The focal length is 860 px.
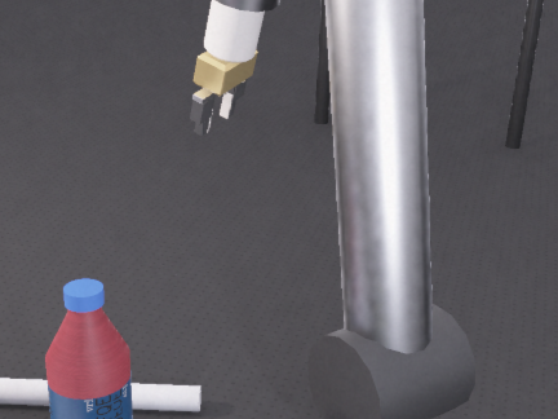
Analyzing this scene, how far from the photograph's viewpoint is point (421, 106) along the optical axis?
647 millimetres

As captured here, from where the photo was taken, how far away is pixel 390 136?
636mm

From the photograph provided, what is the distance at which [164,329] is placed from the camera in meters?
0.990

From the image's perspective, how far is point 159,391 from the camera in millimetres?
837

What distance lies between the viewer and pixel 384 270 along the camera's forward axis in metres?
0.660

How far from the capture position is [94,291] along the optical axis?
0.659 m

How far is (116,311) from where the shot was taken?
102.4 centimetres

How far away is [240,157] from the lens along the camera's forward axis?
60.46 inches

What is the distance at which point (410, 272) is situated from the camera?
66.4 centimetres
